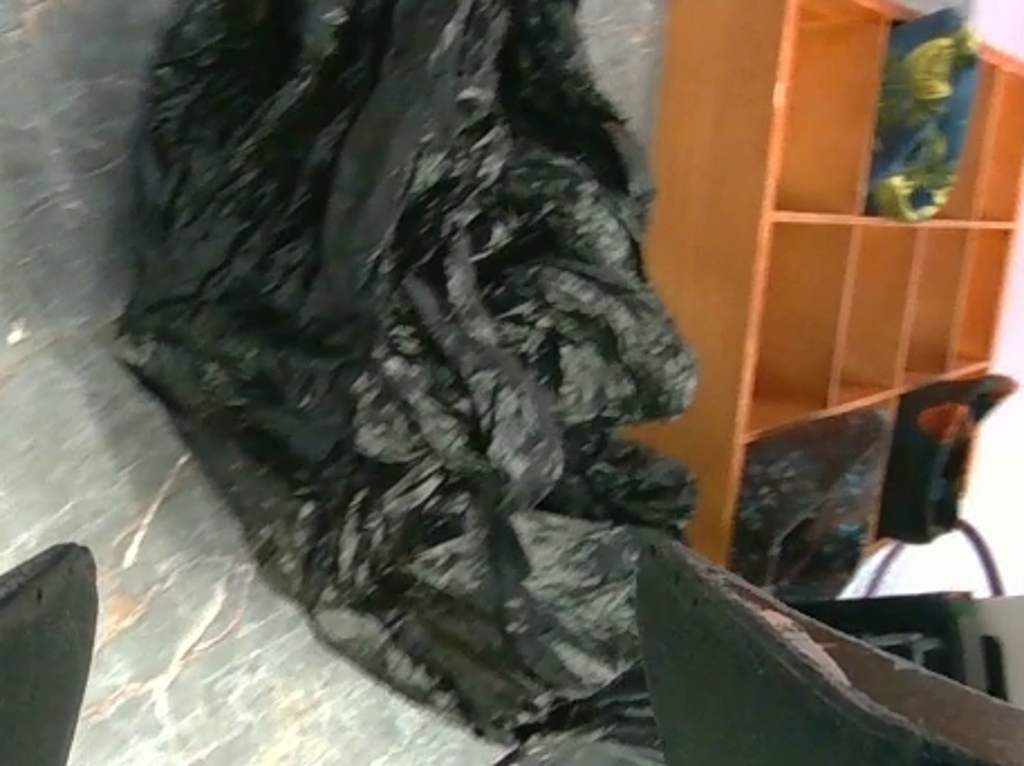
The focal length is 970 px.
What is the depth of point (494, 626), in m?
0.238
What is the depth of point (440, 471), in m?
0.220
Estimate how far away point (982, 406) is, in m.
0.515
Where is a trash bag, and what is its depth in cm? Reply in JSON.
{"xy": [402, 343], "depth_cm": 21.5}
